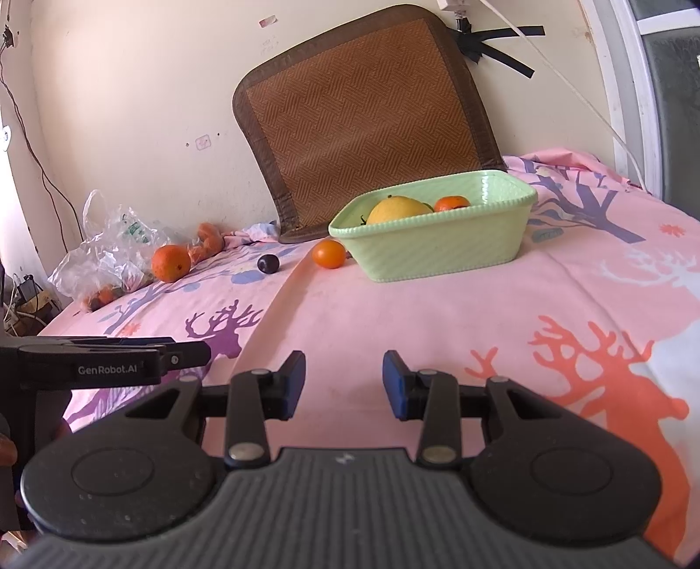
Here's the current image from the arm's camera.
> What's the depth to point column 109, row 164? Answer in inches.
Roughly 24.1 inches.
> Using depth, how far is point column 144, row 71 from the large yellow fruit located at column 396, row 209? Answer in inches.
Best guess: 25.8 inches.
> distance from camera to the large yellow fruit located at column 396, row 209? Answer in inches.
It's roughly 9.8 inches from the lens.
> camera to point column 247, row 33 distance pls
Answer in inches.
Its depth is about 17.4 inches.
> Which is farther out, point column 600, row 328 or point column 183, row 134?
Point column 183, row 134 is further away.
